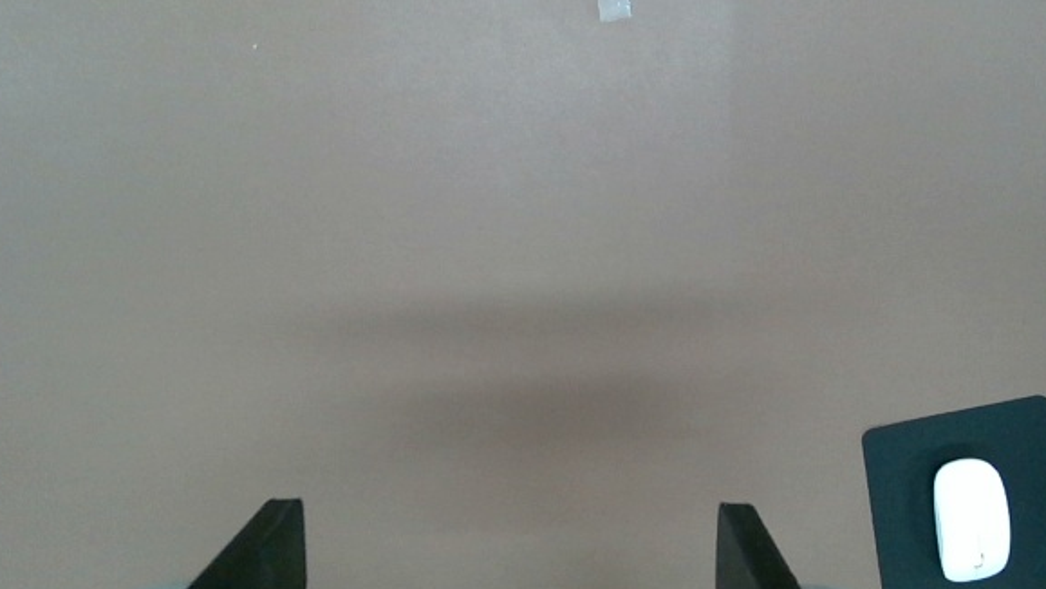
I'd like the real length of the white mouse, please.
10.4 cm
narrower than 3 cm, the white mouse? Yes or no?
No
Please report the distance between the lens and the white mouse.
57.7 cm
